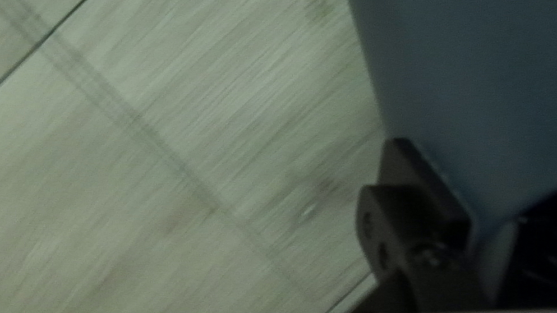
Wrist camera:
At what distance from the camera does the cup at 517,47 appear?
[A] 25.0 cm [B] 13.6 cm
B
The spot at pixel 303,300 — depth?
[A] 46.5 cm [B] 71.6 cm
A
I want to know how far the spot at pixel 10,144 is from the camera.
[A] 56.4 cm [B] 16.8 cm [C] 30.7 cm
C
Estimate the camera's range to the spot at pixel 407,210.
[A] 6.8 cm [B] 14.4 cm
B
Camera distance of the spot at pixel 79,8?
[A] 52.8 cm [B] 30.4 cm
B
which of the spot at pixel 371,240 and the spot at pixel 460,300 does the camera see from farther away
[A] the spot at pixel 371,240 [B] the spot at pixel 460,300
A
